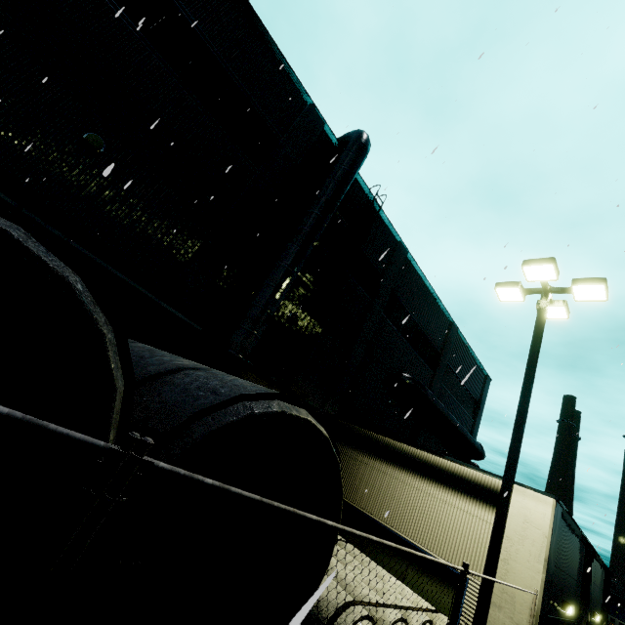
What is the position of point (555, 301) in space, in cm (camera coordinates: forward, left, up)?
(889, -690, 32)

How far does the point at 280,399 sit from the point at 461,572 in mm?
3835

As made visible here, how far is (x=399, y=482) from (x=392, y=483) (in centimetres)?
27

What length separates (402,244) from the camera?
17203mm

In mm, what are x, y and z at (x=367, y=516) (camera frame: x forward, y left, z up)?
(10086, -1781, -6572)

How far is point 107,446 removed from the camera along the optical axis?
4.66ft

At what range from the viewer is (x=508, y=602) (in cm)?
693

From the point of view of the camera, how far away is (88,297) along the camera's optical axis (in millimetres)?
1576

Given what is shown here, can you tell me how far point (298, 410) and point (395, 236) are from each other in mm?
16003

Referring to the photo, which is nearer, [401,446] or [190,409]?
[190,409]

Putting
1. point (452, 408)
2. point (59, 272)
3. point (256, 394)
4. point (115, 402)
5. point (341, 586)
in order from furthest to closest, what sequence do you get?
point (452, 408) → point (341, 586) → point (256, 394) → point (115, 402) → point (59, 272)

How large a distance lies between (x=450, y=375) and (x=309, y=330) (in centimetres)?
1394

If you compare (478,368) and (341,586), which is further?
(478,368)

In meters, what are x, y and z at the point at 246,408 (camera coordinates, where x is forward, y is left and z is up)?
(2.16, 0.46, -0.67)

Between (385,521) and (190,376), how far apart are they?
9598mm

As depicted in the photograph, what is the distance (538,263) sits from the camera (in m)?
7.92

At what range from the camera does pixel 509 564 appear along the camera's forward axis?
725 cm

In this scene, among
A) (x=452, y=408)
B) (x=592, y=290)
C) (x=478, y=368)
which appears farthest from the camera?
(x=478, y=368)

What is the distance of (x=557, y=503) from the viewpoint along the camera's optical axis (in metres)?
7.51

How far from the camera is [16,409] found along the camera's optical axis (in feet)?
11.6

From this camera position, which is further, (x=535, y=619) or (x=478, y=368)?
(x=478, y=368)

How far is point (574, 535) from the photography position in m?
10.4

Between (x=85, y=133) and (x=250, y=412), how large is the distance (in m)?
9.47
